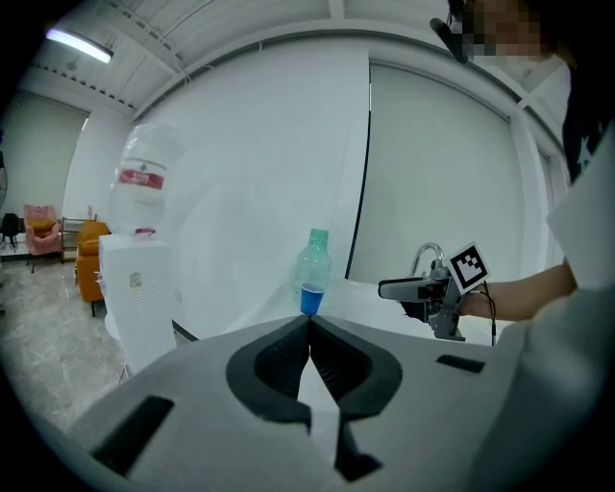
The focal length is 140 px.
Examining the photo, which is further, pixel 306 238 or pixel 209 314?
pixel 209 314

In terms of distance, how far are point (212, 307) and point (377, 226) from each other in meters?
1.100

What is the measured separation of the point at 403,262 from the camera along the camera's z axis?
2.318 ft

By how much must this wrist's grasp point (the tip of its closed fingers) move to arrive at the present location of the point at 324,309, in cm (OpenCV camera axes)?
(4.0, 14.8, 31.5)

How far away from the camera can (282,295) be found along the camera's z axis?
452mm

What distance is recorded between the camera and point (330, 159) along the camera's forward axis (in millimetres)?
610

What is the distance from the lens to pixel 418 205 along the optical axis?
68.8cm

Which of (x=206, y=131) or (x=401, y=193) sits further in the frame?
(x=206, y=131)

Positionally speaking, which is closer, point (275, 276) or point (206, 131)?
point (275, 276)

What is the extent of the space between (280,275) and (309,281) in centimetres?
24.0

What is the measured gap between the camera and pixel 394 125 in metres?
0.691

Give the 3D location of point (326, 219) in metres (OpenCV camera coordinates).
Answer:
(0.076, -0.111, 0.625)

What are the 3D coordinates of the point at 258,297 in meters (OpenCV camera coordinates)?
(-0.266, 0.276, 0.713)

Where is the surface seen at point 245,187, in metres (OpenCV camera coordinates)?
(-0.335, -0.303, 0.706)

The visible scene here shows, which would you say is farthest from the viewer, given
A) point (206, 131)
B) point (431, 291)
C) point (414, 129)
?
point (206, 131)

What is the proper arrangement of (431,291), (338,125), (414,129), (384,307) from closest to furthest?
(431,291) → (384,307) → (338,125) → (414,129)

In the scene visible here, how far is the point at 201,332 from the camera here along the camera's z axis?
83.5cm

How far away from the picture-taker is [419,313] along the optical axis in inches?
9.01

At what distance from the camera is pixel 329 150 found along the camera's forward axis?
609 millimetres

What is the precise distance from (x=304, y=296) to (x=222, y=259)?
0.605 metres

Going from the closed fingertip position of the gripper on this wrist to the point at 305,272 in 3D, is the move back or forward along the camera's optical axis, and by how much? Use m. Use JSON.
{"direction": "forward", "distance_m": 0.377}

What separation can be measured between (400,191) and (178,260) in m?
1.524

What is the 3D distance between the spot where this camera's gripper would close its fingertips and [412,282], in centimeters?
18.7

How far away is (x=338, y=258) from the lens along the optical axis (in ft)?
2.033

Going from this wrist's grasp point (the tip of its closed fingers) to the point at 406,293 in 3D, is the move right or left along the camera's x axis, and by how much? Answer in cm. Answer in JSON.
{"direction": "right", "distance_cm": 15.1}

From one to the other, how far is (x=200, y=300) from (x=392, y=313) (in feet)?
3.591

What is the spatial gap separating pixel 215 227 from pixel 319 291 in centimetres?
71.6
